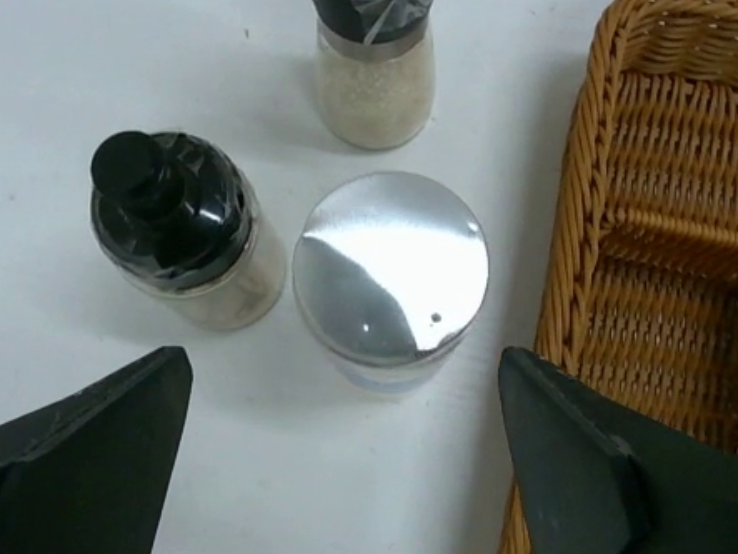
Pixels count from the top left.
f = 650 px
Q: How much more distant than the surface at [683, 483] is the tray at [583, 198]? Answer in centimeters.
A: roughly 21.5 cm
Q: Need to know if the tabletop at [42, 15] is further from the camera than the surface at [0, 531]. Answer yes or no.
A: yes
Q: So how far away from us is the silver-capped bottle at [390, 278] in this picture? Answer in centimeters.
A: roughly 18.9 cm
